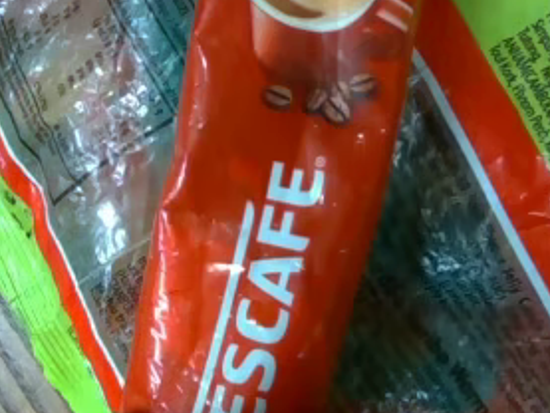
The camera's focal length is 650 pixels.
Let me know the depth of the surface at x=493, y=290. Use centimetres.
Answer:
9.7
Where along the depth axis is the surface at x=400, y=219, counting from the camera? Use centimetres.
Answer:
9.9
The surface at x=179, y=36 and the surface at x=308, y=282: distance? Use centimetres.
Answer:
4.1
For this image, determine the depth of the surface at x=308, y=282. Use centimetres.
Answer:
8.6
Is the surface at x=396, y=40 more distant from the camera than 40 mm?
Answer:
yes
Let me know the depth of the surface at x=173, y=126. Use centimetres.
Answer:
9.6
